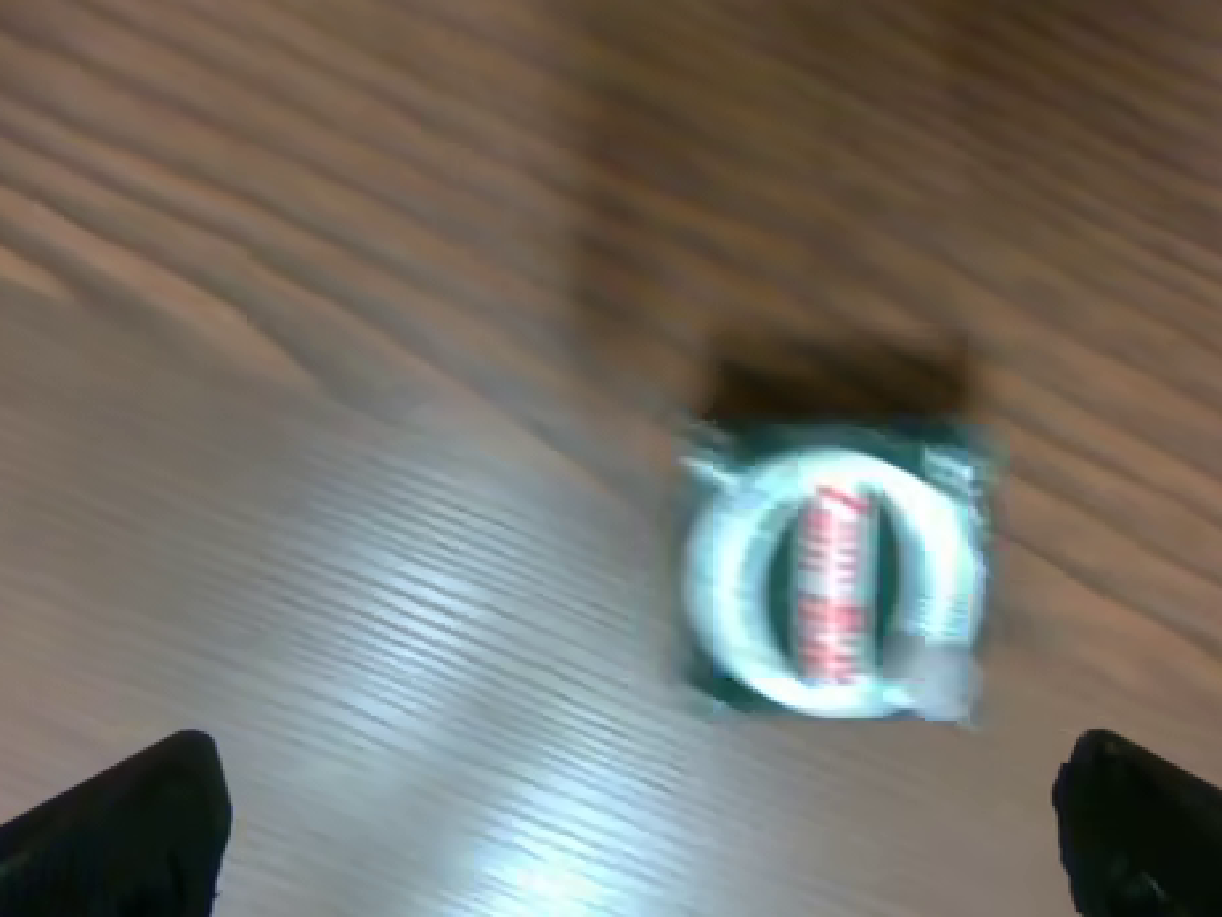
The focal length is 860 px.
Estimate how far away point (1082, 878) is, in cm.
8.9
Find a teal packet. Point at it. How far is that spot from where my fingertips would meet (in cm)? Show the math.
Where the fingertips would meet: pixel (626, 783), depth ≈ 9.5 cm
Teal packet: pixel (836, 507), depth ≈ 17.6 cm
Ahead = object depth − fingertip depth = 17.6 − 9.5 = 8.1 cm
Right of the fingertips ≈ 4.2 cm
Down from the fingertips ≈ -2.8 cm
Distance = √(ahead² + right² + down²) = √(8.1² + 4.2² + (-2.8)²) = 9.5 cm
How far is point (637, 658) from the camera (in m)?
0.211
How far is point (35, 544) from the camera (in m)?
0.208
